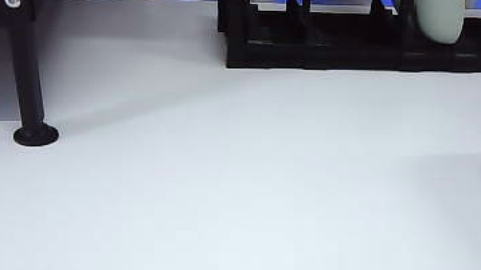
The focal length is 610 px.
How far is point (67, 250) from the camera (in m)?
0.310
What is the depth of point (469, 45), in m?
0.578
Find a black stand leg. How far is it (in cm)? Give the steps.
Location: (35, 135)
Edge pixels: (9, 27), (38, 146)
Size in pixels = √((38 - 9)² + (146 - 27)²) = 122 px
Actual size ≈ 7.6 cm
Depth = focal length × actual size / size in pixels = 610 × 7.6 / 122 = 38.0 cm
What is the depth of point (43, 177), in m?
0.364
